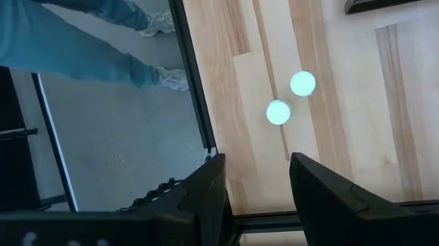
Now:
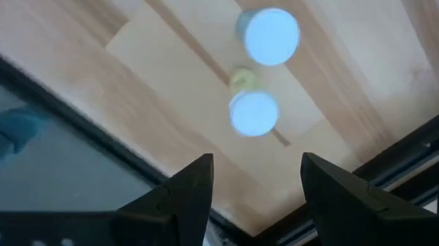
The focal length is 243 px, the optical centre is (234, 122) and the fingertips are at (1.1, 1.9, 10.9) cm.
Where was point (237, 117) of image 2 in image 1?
[269, 109]
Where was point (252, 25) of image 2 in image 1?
[297, 70]
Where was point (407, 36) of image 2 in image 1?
[387, 134]
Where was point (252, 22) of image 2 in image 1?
[298, 72]
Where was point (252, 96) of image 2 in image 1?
[281, 103]
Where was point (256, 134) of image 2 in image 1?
[274, 122]
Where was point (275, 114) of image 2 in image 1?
[287, 117]
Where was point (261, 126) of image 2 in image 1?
[278, 119]
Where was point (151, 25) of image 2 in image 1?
[258, 58]
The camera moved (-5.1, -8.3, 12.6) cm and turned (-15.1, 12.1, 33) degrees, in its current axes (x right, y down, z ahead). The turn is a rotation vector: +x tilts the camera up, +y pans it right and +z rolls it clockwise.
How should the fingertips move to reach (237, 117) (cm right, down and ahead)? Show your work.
Same point in image 1: (269, 109)
Lens distortion: small
Corrected for the turn = (269, 109) rotated by (15.1, -12.1, -33) degrees = (188, 42)
Parallax in y = 42 − 117 = -75 px
Pixels from centre = 42 − 122 = -80 px
Depth = (focal length × move down − pixels from centre × move ahead) ÷ parallax = (243 × (-8.3) − (-80) × 12.6) ÷ (-75) = (-2016.9 − (-1008)) ÷ (-75) = -1008.9 ÷ (-75) = 13.5 cm
Right of the camera = (x − centre x) × depth ÷ focal length = (237 − 234) × 13.5 ÷ 243 = 0.2 cm
Down from the camera = (y − centre y) × depth ÷ focal length = (117 − 122) × 13.5 ÷ 243 = -0.3 cm
From the fingertips = (right, down, depth) − fingertips = (0.2, -0.3, 13.5) − (1.1, 1.9, 10.9) = (-0.9, -2.2, 2.6) cm
Would the fingertips close on that exact spot? no
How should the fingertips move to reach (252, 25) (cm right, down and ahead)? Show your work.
Same point in image 1: (297, 70)
Lens distortion: small
Corrected for the turn = (297, 70) rotated by (15.1, -12.1, -33) degrees = (190, -12)
Parallax in x = 190 − 252 = -62 px
Pixels from centre = 190 − 234 = -44 px
Depth = (focal length × move right − pixels from centre × move ahead) ÷ parallax = (243 × (-5.1) − (-44) × 12.6) ÷ (-62) = (-1239.3 − (-554.4)) ÷ (-62) = -684.9 ÷ (-62) = 11.0 cm
Right of the camera = (x − centre x) × depth ÷ focal length = (252 − 234) × 11.0 ÷ 243 = 0.8 cm
Down from the camera = (y − centre y) × depth ÷ focal length = (25 − 122) × 11.0 ÷ 243 = -4.4 cm
From the fingertips = (right, down, depth) − fingertips = (0.8, -4.4, 11.0) − (1.1, 1.9, 10.9) = (-0.3, -6.3, 0.1) cm
Would the fingertips close on that exact spot? no
